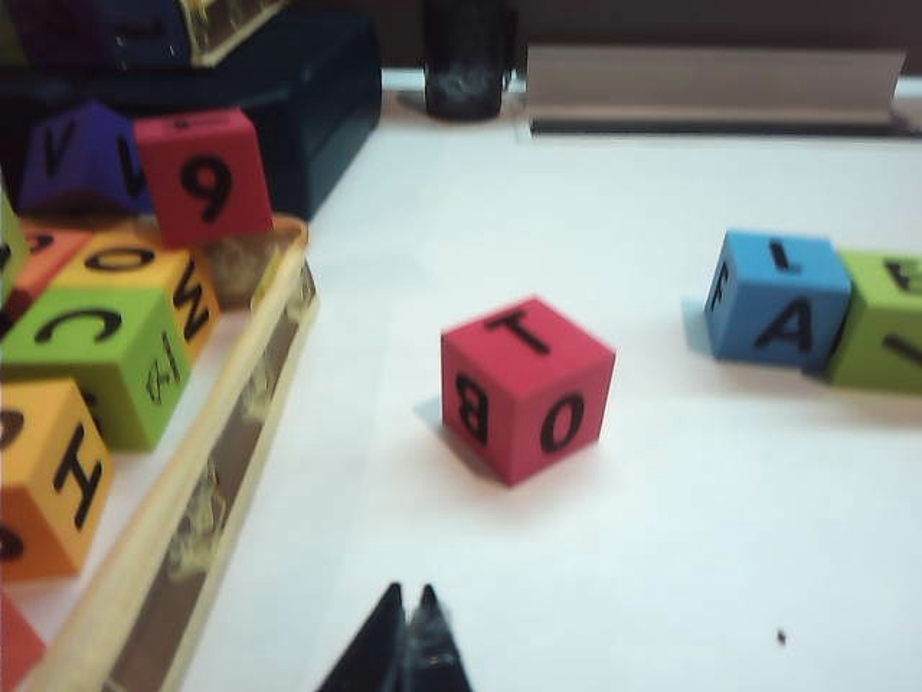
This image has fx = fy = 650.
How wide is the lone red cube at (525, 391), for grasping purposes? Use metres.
0.079 metres
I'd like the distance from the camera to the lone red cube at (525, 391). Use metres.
0.238 metres
